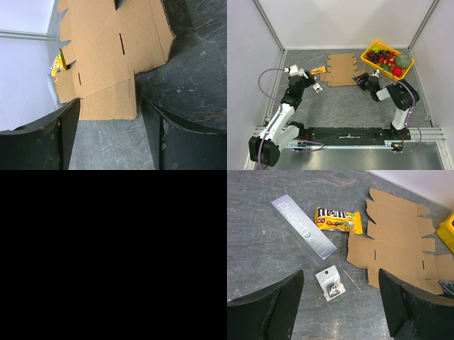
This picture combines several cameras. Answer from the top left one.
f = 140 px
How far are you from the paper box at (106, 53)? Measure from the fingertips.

Looks like 9.2 cm.

